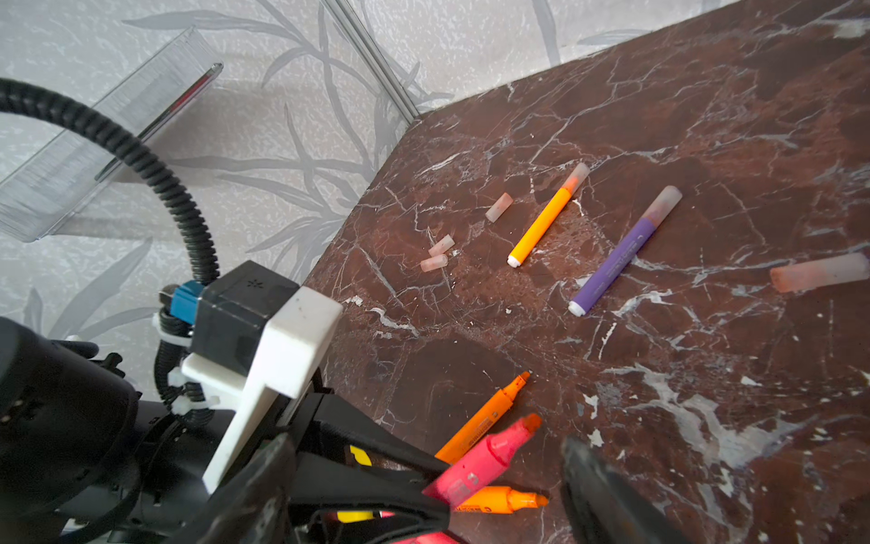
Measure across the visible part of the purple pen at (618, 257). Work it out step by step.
Physical size ~ 13.6 cm
Edge pixels: (573, 313), (676, 188)
Apparent size = sqrt((676 - 573)**2 + (313 - 188)**2) = 162 px
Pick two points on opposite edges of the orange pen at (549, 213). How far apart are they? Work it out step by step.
Physical size ~ 13.7 cm
Edge pixels: (510, 266), (586, 166)
Apparent size = sqrt((586 - 510)**2 + (266 - 166)**2) = 126 px
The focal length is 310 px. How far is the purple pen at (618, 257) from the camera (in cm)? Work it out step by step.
Depth = focal length * physical size / apparent size = 310 * 13.6 / 162 = 26.0 cm
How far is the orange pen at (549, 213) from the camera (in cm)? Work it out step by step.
Depth = focal length * physical size / apparent size = 310 * 13.7 / 126 = 33.7 cm
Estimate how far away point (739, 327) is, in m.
0.20
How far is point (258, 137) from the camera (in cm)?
62.3
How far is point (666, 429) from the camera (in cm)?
19.8
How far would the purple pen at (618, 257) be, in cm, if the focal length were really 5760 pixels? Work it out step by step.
Depth = focal length * physical size / apparent size = 5760 * 13.6 / 162 = 483.6 cm
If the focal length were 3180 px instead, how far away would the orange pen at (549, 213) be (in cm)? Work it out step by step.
Depth = focal length * physical size / apparent size = 3180 * 13.7 / 126 = 345.8 cm
